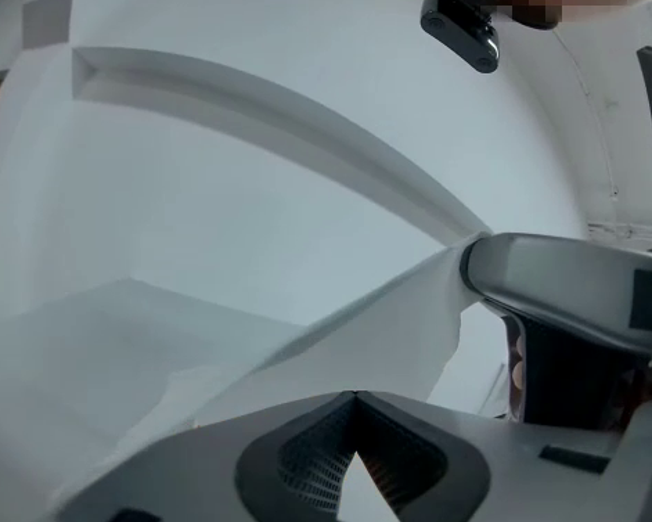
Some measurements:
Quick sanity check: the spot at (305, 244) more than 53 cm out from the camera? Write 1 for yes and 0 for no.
1
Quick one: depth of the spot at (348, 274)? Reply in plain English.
The spot at (348, 274) is at a depth of 89.8 cm.
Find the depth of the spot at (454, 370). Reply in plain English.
The spot at (454, 370) has a depth from the camera of 108.2 cm.
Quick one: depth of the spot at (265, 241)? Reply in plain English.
Seen from the camera, the spot at (265, 241) lies at a depth of 79.2 cm.
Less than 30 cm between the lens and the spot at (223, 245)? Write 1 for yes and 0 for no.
0
